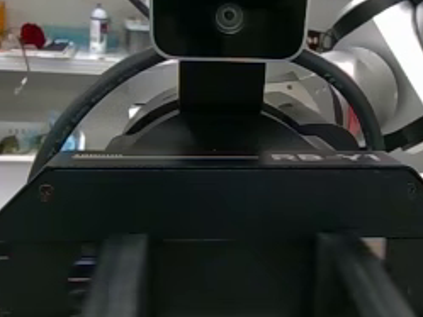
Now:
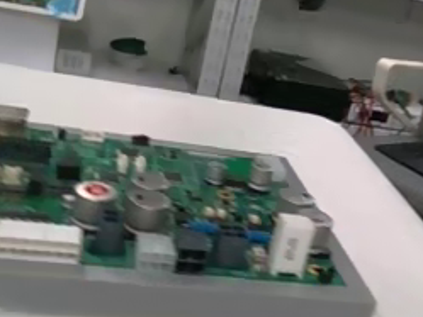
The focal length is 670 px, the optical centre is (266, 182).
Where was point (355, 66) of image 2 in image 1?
hidden
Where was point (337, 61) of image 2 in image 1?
hidden
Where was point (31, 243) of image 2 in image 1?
out of view
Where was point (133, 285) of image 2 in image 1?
out of view
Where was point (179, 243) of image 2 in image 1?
out of view
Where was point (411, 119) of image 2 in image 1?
out of view
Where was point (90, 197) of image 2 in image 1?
out of view
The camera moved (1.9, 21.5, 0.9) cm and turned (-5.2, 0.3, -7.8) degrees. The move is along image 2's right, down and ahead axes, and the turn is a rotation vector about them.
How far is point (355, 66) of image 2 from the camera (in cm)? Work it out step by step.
Match in image 1: hidden, so can't triangulate
Depth ≈ 314.3 cm
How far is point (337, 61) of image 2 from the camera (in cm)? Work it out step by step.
Match in image 1: hidden, so can't triangulate
Depth ≈ 311.3 cm
